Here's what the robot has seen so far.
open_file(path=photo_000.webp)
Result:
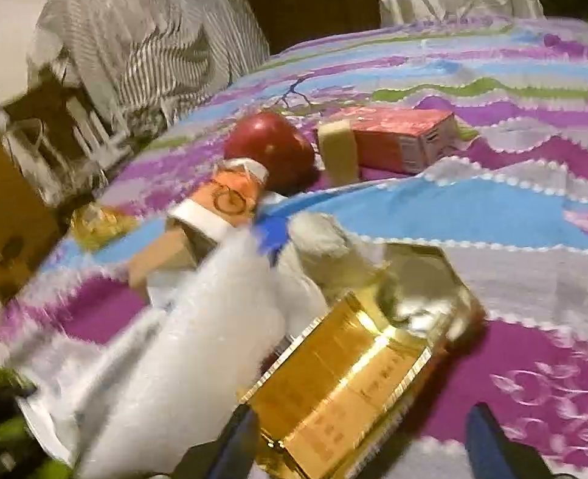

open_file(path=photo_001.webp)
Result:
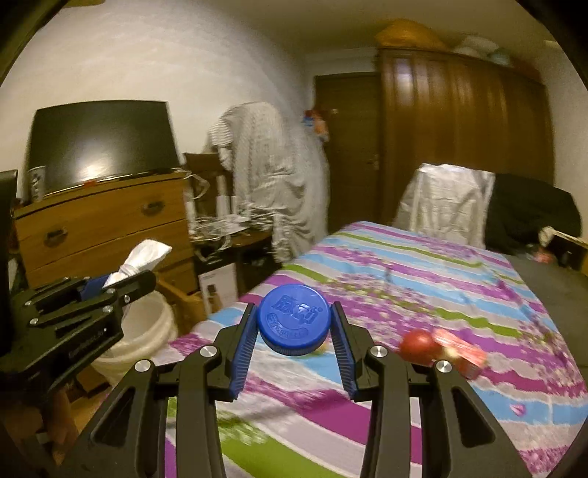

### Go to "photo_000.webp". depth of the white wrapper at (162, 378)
About 12.2cm.

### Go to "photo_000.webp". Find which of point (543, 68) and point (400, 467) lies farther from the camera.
Point (543, 68).

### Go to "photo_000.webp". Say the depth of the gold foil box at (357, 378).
About 12.3cm.

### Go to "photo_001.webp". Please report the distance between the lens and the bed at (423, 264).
About 74.1cm.

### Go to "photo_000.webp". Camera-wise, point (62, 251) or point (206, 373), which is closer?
Point (206, 373).

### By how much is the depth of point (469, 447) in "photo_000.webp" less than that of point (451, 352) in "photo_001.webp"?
20.7cm.

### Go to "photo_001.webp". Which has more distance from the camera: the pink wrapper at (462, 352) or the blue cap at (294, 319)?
The pink wrapper.

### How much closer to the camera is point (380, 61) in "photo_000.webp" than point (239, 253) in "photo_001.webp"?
57.9cm.

